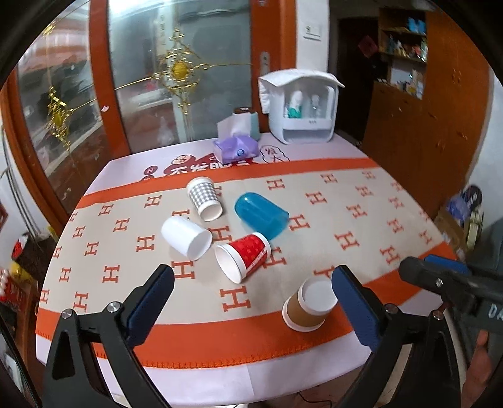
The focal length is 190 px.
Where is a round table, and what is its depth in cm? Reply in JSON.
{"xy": [189, 370], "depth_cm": 20.8}
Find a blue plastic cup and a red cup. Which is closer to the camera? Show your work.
Blue plastic cup: at (262, 217), depth ~ 36.5 cm
Red cup: at (244, 256), depth ~ 29.7 cm
Depths: 29.7 < 36.5
Answer: red cup
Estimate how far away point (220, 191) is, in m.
0.512
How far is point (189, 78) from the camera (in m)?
0.624
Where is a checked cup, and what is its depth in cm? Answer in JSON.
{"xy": [204, 198], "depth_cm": 40.6}
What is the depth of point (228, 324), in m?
0.270
